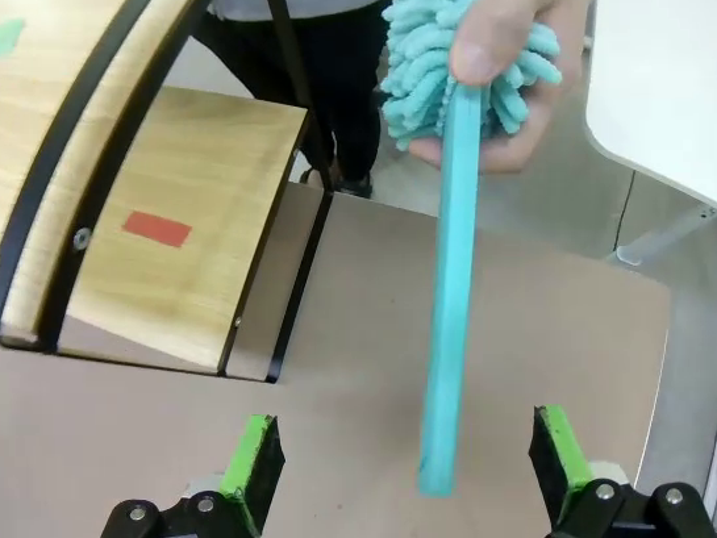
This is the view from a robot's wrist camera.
Give me the range from the camera to the spot at pixel (x=161, y=32). (in millimetres) 150
What is the distance between the spot at pixel (x=438, y=33) and the spot at pixel (x=45, y=451), measured point to point? (in millimetres) 570
Which of the spot at pixel (x=45, y=451) or the spot at pixel (x=649, y=265) is the shorter distance from the camera? spot at pixel (x=45, y=451)
What's the depth of the spot at pixel (x=604, y=222) in this frame? (in millimetres) 1410
depth of the spot at pixel (x=124, y=457)
(in millimetres) 439
